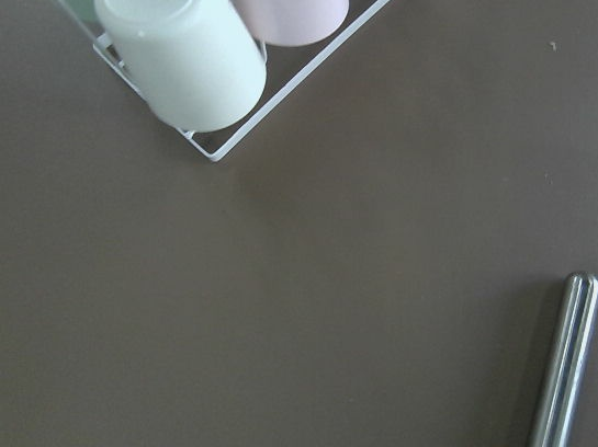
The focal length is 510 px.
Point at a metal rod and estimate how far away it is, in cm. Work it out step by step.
Pixel: (560, 391)
Opposite edges: (550, 358), (584, 366)
Size in the image = sqrt((584 - 550)**2 + (366 - 358)**2) = 35 px
Actual size ~ 2.3 cm
Depth = focal length * actual size / size in the image = 510 * 2.3 / 35 = 33.5 cm
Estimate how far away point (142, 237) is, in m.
0.368
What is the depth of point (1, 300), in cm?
35.5
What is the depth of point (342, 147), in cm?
38.9
